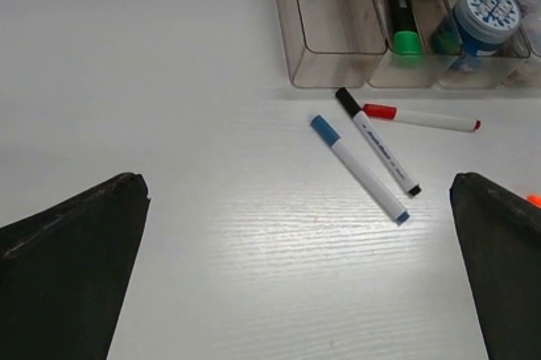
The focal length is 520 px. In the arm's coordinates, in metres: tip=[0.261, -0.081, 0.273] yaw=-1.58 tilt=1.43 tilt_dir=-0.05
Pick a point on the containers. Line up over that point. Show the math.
Containers: at (312, 0)
Going straight down, the gripper lands at: (216, 332)
Offset right in the image ≈ 0.069 m
Offset up in the image ≈ 0.335 m
Image right, in the arm's axes = (cos(yaw), sin(yaw)) = (cos(-1.58), sin(-1.58)) = (-0.009, -1.000)
Image up, in the arm's axes = (-sin(yaw), cos(yaw)) = (1.000, -0.009)
Move = offset right × image right + offset up × image up = 0.069 × (-0.009, -1.000) + 0.335 × (1.000, -0.009) = (0.334, -0.072) m
New position = tip + move = (0.261, -0.081) + (0.334, -0.072) = (0.595, -0.153) m
Distance to move = √(0.334² + (-0.072)²) = 0.342 m
Lined up before moving (within 0.02 m)? 0.342 ≥ 0.02, so no
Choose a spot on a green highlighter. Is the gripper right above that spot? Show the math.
Green highlighter: at (401, 21)
Going straight down, the gripper lands at: (216, 332)
Offset right in the image ≈ 0.165 m
Offset up in the image ≈ 0.317 m
Image right, in the arm's axes = (cos(yaw), sin(yaw)) = (cos(-1.58), sin(-1.58)) = (-0.009, -1.000)
Image up, in the arm's axes = (-sin(yaw), cos(yaw)) = (1.000, -0.009)
Move = offset right × image right + offset up × image up = 0.165 × (-0.009, -1.000) + 0.317 × (1.000, -0.009) = (0.316, -0.168) m
New position = tip + move = (0.261, -0.081) + (0.316, -0.168) = (0.577, -0.249) m
Distance to move = √(0.316² + (-0.168)²) = 0.358 m
Lined up (within 0.02 m)? 0.358 ≥ 0.02, so no
